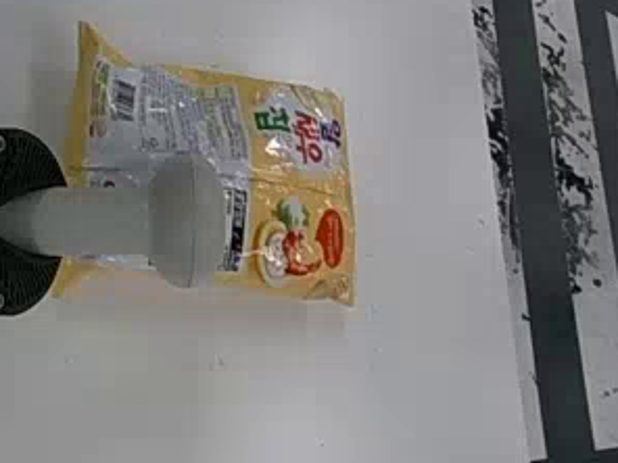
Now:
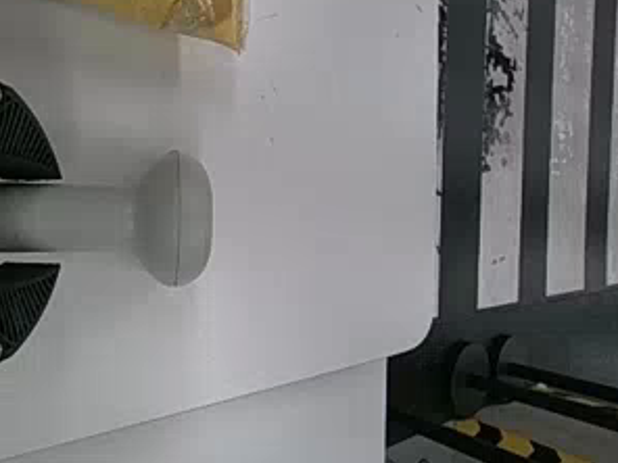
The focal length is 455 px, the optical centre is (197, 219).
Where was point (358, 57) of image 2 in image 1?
[435, 272]
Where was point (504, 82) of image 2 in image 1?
[581, 201]
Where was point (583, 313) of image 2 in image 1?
out of view
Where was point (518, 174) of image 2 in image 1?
[617, 292]
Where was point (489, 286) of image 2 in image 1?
[604, 423]
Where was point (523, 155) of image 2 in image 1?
[617, 271]
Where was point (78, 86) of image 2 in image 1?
[243, 333]
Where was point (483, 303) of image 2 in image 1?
[600, 443]
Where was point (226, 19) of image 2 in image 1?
[344, 293]
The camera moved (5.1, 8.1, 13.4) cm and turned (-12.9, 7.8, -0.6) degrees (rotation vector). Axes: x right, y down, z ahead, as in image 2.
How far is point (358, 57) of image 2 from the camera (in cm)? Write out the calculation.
Match in image 1: (435, 272)
Lens distortion: small
Without the rotation = (435, 272) rotated by (12.9, -7.8, 0.6) degrees = (361, 171)
Parallax in y = 171 - 57 = 114 px
Pixels from centre = 171 - 219 = -48 px
Depth = (focal length * move down - pixels from centre * move ahead) / parallax = (455 * 8.1 - (-48) * 13.4) / 114 = (3685.5 - (-643.2)) / 114 = 4328.7 / 114 = 38.0 cm
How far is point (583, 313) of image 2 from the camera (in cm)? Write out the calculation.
Match in image 1: out of view, so can't triangulate
Depth by eye ≈ 268.8 cm
